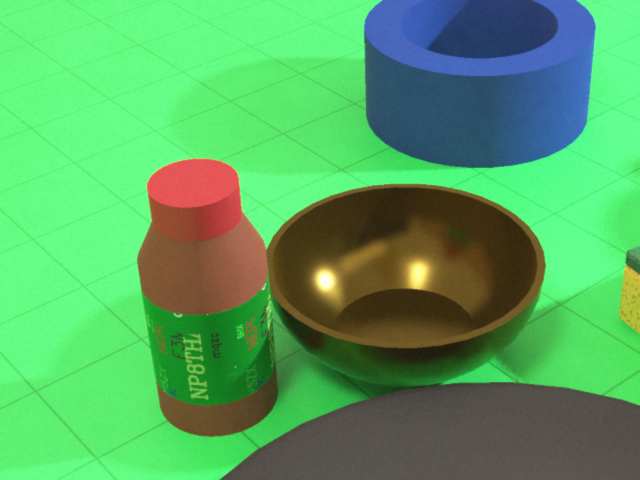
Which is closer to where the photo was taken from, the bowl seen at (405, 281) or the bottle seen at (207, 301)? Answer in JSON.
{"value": "bottle"}
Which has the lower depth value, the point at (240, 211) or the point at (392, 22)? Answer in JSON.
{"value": "point at (240, 211)"}
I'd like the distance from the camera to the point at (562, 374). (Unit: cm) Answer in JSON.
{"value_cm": 44.7}
